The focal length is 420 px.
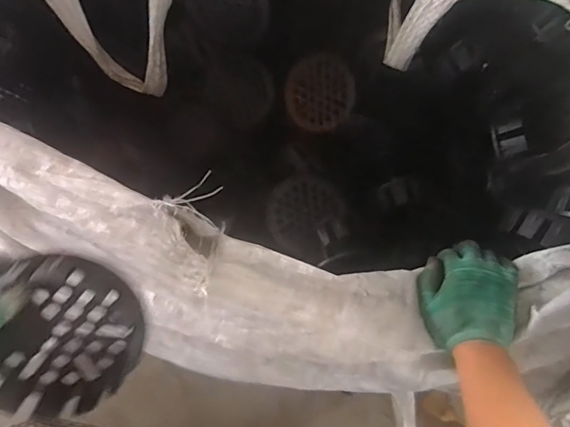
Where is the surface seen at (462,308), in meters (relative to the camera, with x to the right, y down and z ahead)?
(0.209, 0.112, 0.485)

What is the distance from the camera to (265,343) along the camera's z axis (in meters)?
0.497

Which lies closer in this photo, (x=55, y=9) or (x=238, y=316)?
(x=238, y=316)

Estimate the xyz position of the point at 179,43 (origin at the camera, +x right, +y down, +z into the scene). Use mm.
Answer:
(-192, -310, 779)

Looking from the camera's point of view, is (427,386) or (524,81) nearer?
(427,386)

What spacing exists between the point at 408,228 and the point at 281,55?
0.383 meters

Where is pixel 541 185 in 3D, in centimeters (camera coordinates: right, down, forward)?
(37.3, -4.1, 59.4)

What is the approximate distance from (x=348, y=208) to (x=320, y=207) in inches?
1.87

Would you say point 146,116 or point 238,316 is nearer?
point 238,316

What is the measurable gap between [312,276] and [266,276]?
0.054 metres

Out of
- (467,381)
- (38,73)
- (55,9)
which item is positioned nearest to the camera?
(467,381)

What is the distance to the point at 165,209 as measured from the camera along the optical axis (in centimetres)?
49.7

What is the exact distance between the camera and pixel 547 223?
0.531 metres

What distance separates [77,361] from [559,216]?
0.570 metres

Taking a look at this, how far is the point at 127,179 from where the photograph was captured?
33.29 inches

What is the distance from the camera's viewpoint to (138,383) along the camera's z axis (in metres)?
2.009

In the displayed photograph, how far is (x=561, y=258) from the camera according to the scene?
1.617 feet

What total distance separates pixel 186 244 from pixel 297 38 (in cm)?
43.7

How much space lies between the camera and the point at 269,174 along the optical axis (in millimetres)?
842

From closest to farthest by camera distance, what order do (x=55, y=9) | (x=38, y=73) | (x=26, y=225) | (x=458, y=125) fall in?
(x=26, y=225)
(x=458, y=125)
(x=55, y=9)
(x=38, y=73)

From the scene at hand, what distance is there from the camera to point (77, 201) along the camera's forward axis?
1.732ft

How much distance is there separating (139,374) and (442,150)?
1848 millimetres

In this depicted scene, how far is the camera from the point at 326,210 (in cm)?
70.6
